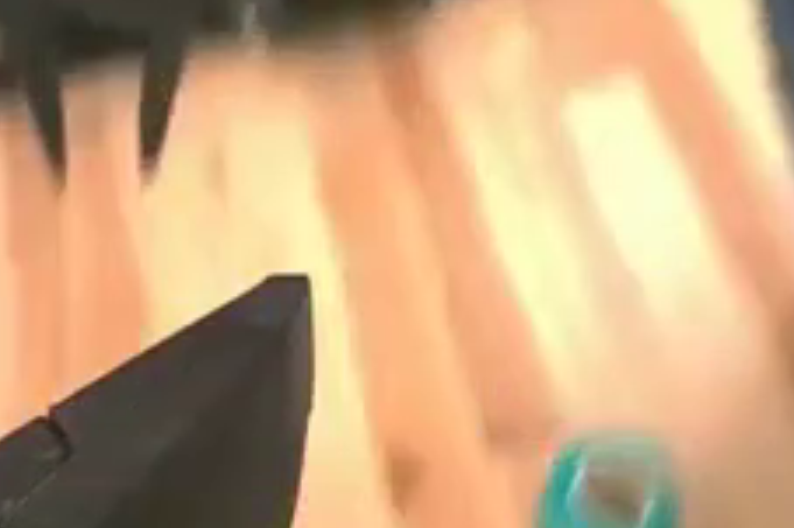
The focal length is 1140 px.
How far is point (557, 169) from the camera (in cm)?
57.4
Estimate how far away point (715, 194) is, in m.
0.555
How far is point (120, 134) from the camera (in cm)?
61.6
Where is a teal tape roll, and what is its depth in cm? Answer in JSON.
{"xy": [603, 512], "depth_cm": 40.9}
